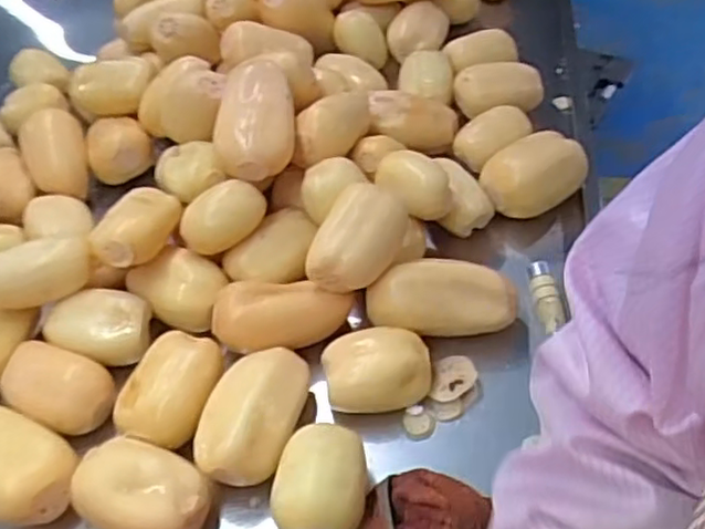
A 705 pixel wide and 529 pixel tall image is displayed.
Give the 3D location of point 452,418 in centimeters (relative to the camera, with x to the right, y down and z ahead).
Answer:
(9.1, 14.0, 67.8)

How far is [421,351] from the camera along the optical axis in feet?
2.259

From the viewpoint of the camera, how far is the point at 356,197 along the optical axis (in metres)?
0.717

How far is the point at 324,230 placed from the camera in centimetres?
70.2

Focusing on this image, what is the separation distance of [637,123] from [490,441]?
1652mm

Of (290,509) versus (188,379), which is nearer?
(290,509)

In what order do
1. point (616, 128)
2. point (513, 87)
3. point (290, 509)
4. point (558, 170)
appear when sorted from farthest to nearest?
point (616, 128) > point (513, 87) > point (558, 170) > point (290, 509)

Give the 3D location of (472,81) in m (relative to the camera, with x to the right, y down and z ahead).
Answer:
(0.152, -0.232, 0.945)

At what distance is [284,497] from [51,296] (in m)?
0.330

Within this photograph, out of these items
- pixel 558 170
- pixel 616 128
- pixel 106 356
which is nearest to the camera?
pixel 106 356

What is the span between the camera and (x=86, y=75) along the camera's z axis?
0.951 metres

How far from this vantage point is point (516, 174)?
0.809 m

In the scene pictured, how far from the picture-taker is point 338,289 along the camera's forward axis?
0.720 meters

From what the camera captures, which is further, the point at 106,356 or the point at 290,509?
the point at 106,356

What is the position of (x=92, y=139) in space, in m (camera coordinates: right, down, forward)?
(-0.334, -0.160, 0.956)

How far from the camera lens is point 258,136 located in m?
0.759

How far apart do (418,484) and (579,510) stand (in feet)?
0.735

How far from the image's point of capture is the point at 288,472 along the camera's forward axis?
1.912 ft

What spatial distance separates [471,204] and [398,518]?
1.172 feet

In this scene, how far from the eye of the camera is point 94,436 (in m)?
0.693

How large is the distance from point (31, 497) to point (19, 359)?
0.456 ft

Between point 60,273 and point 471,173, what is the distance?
1.501 feet

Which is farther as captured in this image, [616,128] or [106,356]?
[616,128]
